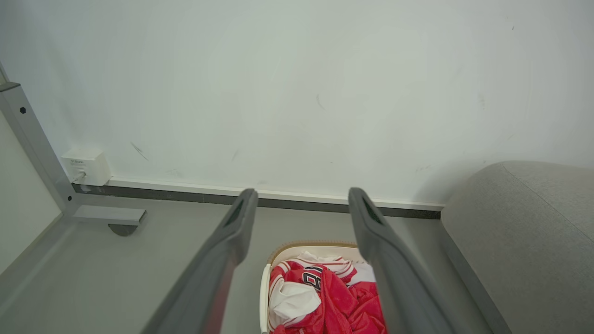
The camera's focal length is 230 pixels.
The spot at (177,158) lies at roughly 64.4 centimeters from the camera.
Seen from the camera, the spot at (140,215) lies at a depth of 56.9 centimeters.
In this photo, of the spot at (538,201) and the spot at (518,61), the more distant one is the spot at (518,61).
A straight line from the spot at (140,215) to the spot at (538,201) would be 90.4 centimeters long.
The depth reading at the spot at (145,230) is 62.4 centimeters.
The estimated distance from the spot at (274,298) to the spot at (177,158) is 47.6 centimeters.
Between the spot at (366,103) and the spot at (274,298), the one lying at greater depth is the spot at (366,103).
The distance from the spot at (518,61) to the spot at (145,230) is 105.9 centimeters.
